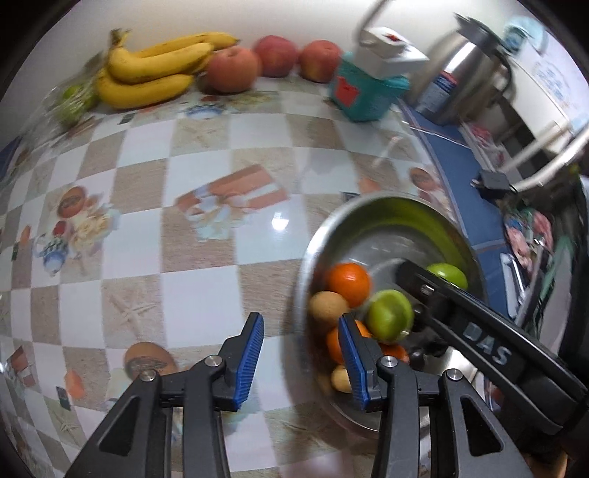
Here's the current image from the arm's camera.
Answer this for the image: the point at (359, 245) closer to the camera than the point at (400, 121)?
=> yes
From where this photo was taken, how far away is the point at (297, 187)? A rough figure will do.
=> about 0.21 m
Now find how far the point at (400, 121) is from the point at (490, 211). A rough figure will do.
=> about 0.24 m
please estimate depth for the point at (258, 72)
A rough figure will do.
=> about 0.22 m
